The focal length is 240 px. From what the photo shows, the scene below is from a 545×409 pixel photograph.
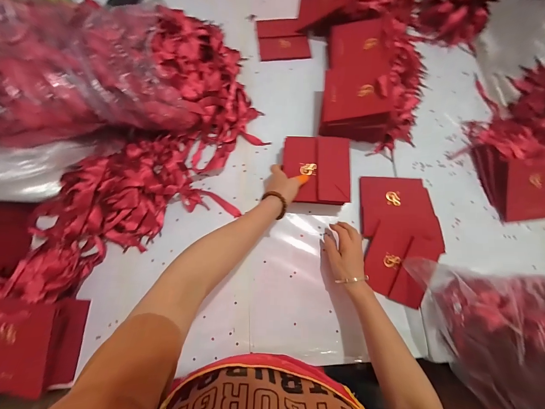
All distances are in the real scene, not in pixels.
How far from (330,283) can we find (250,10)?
0.74 m

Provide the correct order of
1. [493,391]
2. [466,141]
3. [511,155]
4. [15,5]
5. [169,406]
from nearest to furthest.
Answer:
[169,406] → [493,391] → [15,5] → [511,155] → [466,141]

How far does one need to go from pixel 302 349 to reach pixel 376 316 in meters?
0.16

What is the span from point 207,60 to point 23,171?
458 millimetres

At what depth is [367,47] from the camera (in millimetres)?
563

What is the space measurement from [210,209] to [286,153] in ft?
0.68

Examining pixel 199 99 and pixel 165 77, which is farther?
pixel 199 99

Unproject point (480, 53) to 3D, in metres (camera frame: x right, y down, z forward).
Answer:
(0.589, -0.425, 0.683)

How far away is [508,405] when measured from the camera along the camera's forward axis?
1.262 feet

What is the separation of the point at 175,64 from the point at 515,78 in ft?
2.84

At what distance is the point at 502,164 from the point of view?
1.776 feet

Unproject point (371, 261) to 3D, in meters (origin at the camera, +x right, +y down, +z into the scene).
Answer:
(0.210, 0.122, 0.514)

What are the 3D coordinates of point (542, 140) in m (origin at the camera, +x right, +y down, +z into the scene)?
(0.680, -0.161, 0.609)

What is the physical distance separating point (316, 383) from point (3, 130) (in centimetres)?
64.4

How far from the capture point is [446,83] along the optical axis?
2.029 feet

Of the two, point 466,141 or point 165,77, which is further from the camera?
point 466,141

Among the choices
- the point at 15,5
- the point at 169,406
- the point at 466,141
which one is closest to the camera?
the point at 169,406

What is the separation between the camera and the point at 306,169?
507 millimetres

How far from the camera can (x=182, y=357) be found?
460 millimetres

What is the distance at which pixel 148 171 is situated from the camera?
1.661ft

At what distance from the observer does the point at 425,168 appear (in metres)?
0.57

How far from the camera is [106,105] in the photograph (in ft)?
1.57

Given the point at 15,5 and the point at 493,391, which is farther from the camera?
the point at 15,5
